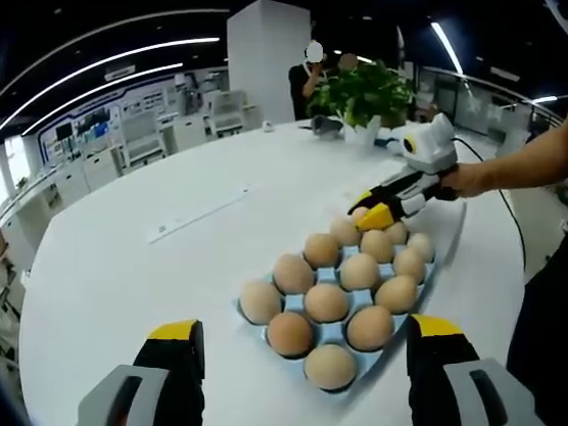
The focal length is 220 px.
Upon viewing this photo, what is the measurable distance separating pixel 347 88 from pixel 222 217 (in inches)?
23.02

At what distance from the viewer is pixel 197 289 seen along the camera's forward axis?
0.858 ft

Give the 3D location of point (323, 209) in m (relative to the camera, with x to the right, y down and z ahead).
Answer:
(0.073, -0.006, 0.400)

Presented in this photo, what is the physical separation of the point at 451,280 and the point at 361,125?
0.573 metres

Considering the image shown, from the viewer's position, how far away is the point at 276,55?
2.611 m

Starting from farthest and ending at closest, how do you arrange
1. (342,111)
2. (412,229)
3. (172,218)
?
(342,111) → (172,218) → (412,229)

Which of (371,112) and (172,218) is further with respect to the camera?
(371,112)

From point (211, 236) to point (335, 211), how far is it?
220 mm

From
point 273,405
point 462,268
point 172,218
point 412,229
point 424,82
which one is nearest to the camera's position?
point 273,405

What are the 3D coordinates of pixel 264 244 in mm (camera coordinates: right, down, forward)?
(-31, 48, 330)

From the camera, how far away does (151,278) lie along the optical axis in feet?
0.909

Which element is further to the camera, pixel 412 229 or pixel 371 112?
pixel 371 112

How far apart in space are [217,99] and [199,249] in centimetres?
250.8

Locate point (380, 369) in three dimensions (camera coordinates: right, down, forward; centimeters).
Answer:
(9.1, 15.3, 15.6)

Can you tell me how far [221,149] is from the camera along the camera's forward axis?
31.77 inches

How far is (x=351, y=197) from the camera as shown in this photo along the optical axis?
0.376 metres

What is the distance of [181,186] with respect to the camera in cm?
54.4

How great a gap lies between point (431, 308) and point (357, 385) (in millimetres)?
135

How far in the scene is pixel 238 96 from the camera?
2.467m

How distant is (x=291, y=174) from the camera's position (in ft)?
1.797

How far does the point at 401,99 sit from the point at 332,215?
0.548m

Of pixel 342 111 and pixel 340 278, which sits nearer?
pixel 340 278

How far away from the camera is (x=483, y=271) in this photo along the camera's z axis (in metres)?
0.224
